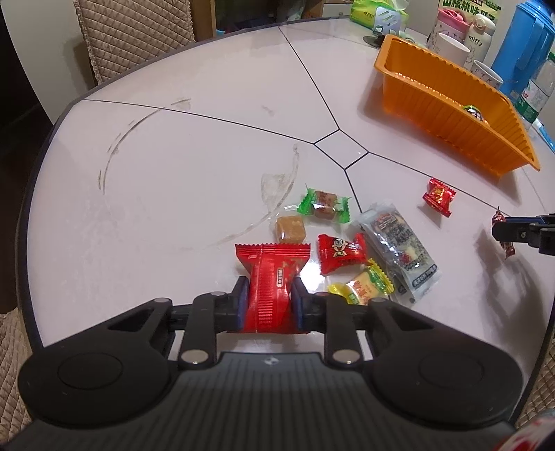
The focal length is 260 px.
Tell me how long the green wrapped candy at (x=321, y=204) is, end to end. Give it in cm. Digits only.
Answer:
4.0
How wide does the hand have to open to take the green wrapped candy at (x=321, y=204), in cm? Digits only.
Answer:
2.3
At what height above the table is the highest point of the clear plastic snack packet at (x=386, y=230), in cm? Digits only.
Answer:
2.5
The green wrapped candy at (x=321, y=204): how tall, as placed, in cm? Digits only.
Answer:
1.7
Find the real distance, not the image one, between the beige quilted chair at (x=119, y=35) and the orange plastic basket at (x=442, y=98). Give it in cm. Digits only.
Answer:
101.5
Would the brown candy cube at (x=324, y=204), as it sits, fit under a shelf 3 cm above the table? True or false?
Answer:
true
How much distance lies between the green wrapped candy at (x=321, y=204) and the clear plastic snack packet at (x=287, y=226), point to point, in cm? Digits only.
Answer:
3.5
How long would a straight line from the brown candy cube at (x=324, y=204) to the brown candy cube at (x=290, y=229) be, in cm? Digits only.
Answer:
3.7
